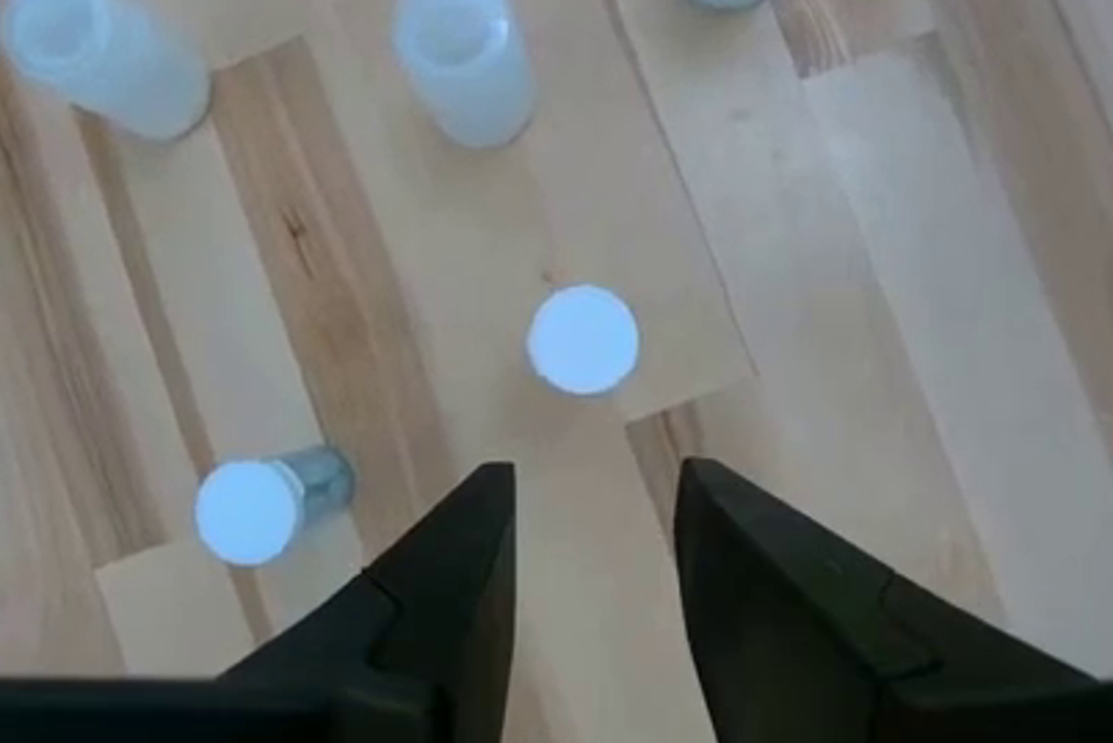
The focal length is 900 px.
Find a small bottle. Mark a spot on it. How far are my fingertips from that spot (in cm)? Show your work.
Where the fingertips would meet: at (598, 510), depth ~ 10.9 cm
Small bottle: at (81, 40), depth ~ 23.4 cm
Ahead = object depth - fingertip depth = 23.4 - 10.9 = 12.5 cm
Right of the fingertips ~ -12.4 cm
Down from the fingertips ~ -10.2 cm
Straight-line distance = sqrt(ahead**2 + right**2 + down**2) = sqrt(12.5**2 + (-12.4)**2 + (-10.2)**2) = 20.3 cm
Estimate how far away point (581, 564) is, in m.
0.28
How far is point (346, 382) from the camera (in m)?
0.29
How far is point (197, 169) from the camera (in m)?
0.29
